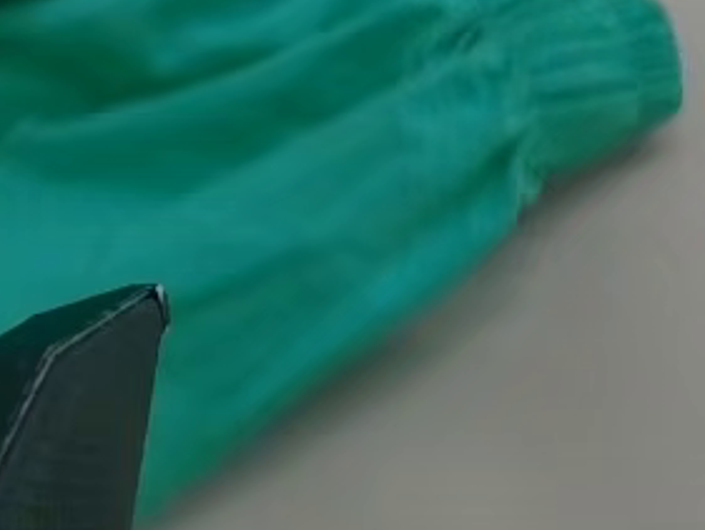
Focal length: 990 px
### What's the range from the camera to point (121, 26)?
16.3 centimetres

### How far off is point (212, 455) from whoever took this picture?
15.1 centimetres

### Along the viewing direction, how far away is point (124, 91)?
16.5 centimetres

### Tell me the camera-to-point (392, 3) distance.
15.8 centimetres

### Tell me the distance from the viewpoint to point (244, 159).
16.1 centimetres

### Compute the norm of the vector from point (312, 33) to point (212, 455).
6.9 centimetres

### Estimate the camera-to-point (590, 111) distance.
15.4 centimetres

